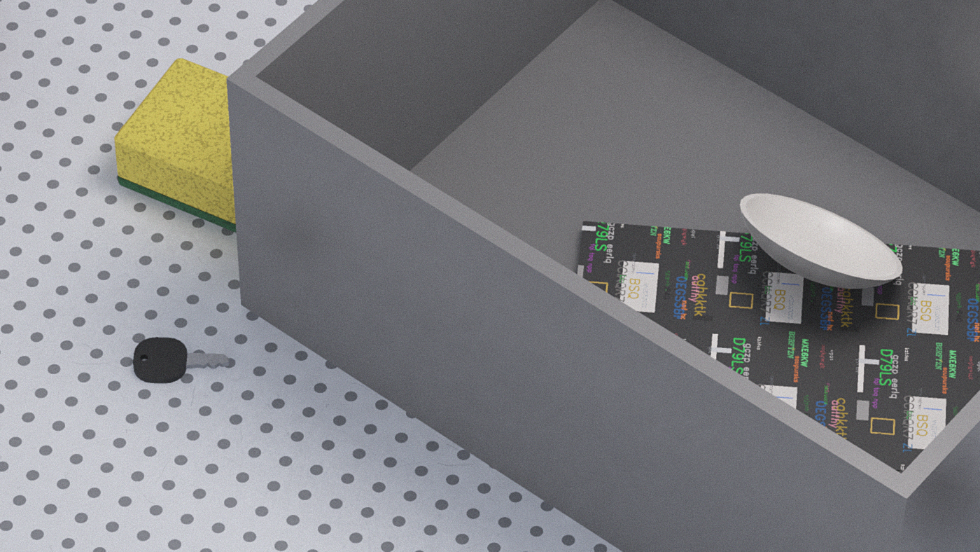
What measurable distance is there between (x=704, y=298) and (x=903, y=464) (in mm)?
142

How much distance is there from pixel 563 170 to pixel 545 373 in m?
0.236

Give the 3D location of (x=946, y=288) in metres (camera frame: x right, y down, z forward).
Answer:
(0.234, 0.007, 2.061)

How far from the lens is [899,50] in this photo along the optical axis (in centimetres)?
206.7

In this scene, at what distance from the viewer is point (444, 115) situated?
212.3 cm

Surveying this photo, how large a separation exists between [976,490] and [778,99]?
36.6 centimetres

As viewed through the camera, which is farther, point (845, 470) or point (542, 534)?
point (542, 534)

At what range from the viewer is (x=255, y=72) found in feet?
6.365

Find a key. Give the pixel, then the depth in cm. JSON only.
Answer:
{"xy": [170, 360], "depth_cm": 203.8}

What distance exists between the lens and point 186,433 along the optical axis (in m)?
2.013

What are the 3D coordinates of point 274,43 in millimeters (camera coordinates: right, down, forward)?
(-105, -113, 1952)

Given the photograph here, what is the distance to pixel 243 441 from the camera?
2.010 meters

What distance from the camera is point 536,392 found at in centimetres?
192.8

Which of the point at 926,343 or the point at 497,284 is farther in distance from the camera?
the point at 926,343

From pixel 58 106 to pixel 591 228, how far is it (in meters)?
0.300

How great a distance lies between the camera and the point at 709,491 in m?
1.880

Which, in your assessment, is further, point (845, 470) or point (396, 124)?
point (396, 124)

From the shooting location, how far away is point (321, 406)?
2024 millimetres
